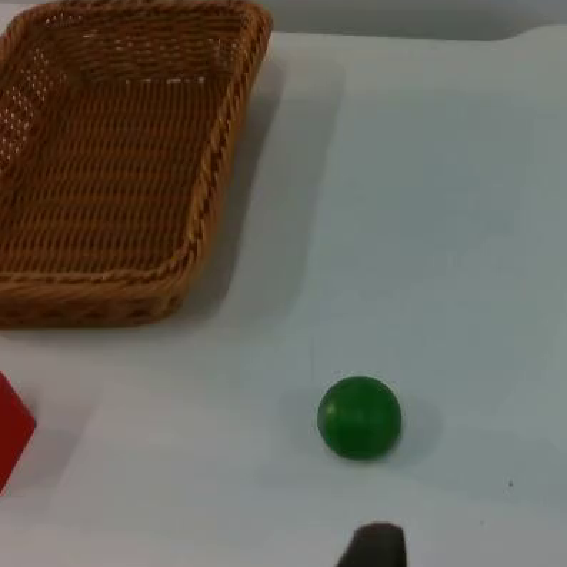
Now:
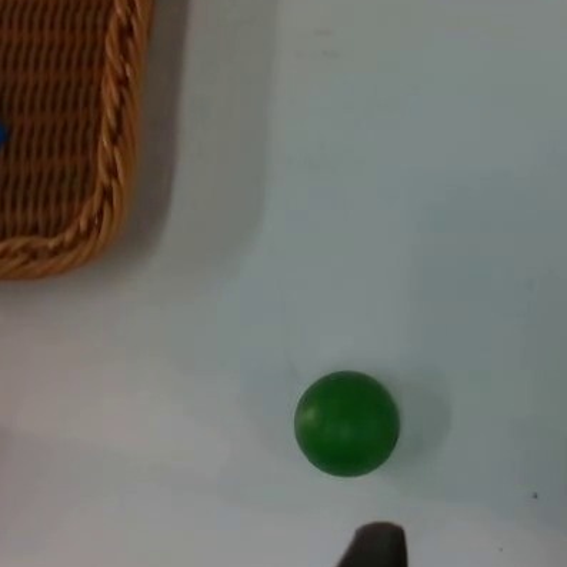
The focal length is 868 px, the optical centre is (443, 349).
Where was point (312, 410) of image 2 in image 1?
[332, 405]
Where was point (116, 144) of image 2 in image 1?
[202, 218]
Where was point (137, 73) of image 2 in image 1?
[222, 180]
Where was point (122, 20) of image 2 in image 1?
[214, 149]
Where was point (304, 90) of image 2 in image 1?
[340, 216]
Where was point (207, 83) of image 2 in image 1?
[266, 211]
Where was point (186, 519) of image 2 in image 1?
[220, 499]
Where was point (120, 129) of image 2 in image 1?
[206, 210]
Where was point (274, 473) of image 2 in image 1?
[297, 466]
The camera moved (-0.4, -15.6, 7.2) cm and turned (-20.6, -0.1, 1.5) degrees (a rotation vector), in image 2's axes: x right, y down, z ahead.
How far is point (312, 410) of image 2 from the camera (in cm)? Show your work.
In image 1: (332, 405)
Lens distortion: small
With the camera's turn undone = (332, 405) rotated by (20.6, 0.1, -1.5) degrees = (326, 88)
Disparity in y = 88 − 410 = -322 px
Pixels from centre = 88 − 349 = -261 px
Depth = (focal length × move down − pixels from centre × move ahead) / disparity = (868 × (-15.6) − (-261) × 7.2) / (-322) = (-13540.8 − (-1879.2)) / (-322) = -11661.6 / (-322) = 36.2 cm
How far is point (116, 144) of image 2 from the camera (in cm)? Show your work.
In image 1: (202, 218)
Lens distortion: small
With the camera's turn undone = (202, 218) rotated by (20.6, 0.1, -1.5) degrees = (164, -128)
Disparity in y = -128 − 144 = -272 px
Pixels from centre = -128 − 349 = -477 px
Depth = (focal length × move down − pixels from centre × move ahead) / disparity = (868 × (-15.6) − (-477) × 7.2) / (-272) = (-13540.8 − (-3434.4)) / (-272) = -10106.4 / (-272) = 37.2 cm
